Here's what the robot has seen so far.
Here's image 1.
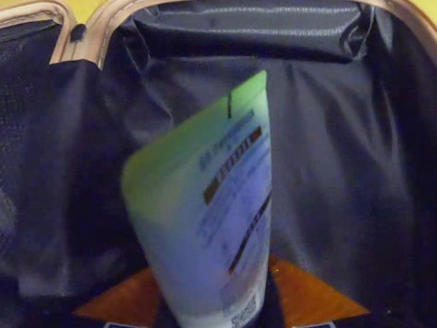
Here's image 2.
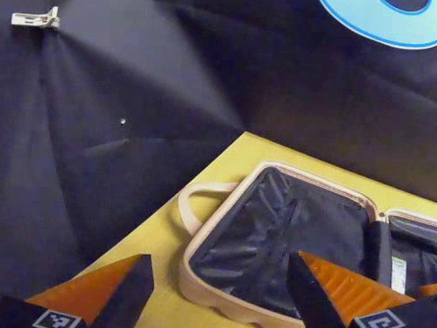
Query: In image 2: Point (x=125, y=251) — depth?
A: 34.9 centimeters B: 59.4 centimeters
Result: A
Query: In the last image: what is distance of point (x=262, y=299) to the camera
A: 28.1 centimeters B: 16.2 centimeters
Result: A
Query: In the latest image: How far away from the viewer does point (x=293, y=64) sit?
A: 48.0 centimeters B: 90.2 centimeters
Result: A
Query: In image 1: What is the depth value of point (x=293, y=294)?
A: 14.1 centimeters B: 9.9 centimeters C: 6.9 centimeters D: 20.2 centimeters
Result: B
